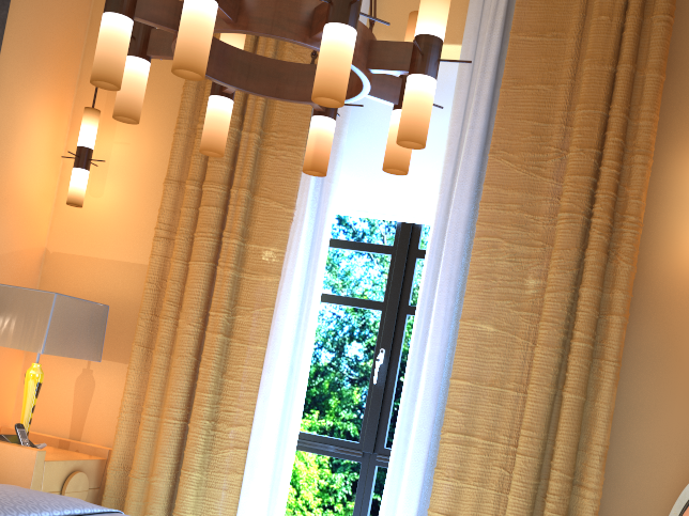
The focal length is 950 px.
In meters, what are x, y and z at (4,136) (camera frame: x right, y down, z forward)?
(-1.75, -0.62, 4.98)

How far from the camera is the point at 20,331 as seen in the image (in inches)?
178

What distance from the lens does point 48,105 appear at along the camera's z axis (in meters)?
5.30

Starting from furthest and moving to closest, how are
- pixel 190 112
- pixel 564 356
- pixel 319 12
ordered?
pixel 190 112
pixel 564 356
pixel 319 12

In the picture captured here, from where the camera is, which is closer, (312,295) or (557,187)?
(557,187)

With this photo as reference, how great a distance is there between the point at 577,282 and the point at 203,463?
2014mm

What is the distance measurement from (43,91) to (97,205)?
67 cm

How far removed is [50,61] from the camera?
5.28 m

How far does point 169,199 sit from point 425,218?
1329mm

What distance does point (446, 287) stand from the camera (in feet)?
14.6

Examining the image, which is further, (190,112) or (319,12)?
(190,112)

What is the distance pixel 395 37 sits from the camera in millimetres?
4946

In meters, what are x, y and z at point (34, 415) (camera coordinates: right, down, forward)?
(-1.71, 0.87, 5.22)

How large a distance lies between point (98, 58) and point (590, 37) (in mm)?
2527

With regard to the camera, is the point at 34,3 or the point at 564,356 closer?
the point at 564,356

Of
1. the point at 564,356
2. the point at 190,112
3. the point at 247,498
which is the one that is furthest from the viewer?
the point at 190,112

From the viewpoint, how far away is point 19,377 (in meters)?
5.28

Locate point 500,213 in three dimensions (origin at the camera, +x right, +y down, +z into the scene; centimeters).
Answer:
(73, -21, 445)

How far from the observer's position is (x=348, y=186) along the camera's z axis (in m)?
5.12

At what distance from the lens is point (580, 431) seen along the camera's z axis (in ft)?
13.6

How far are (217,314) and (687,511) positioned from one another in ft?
7.81

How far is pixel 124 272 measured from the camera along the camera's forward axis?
5.20 meters

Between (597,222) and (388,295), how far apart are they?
120cm
